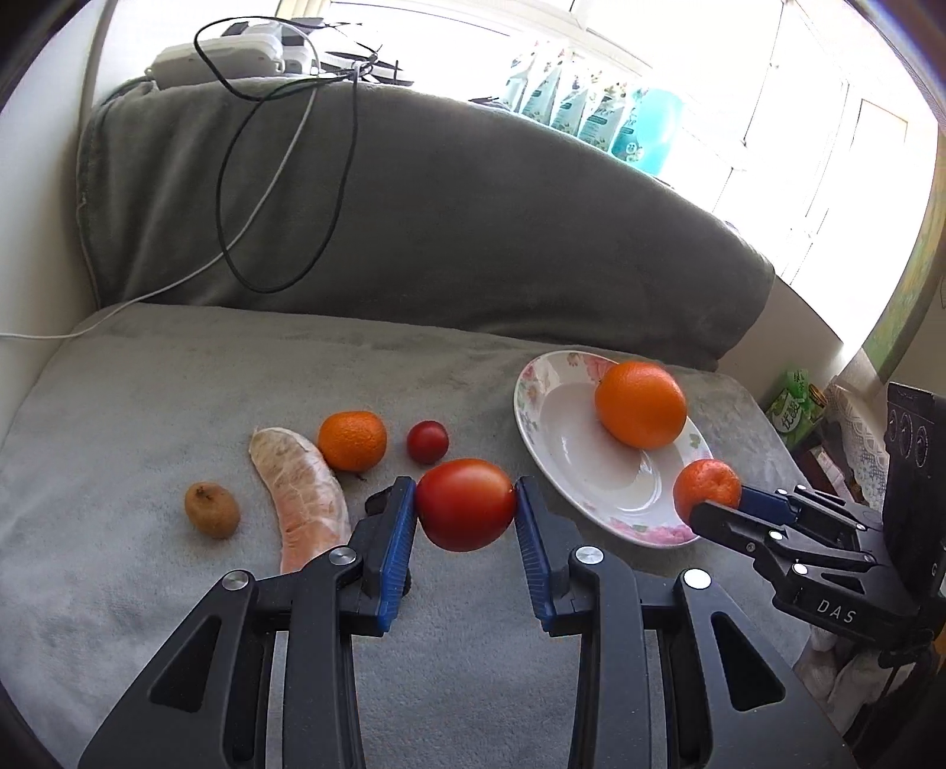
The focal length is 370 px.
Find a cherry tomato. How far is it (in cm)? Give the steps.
Location: (428, 441)
Edge pixels: (406, 442), (449, 442)
Span in the image = 449 − 406 = 43 px
Actual span ≈ 2.5 cm
Depth = focal length × actual span / span in the image = 370 × 2.5 / 43 = 21.5 cm
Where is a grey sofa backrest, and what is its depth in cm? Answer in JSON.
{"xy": [444, 207], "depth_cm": 26.5}
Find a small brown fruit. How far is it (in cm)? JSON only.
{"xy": [211, 510], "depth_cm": 13.1}
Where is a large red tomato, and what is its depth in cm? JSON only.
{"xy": [466, 503], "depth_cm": 10.7}
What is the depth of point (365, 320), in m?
0.295
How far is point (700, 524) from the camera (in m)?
0.148
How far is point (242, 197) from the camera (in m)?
0.214
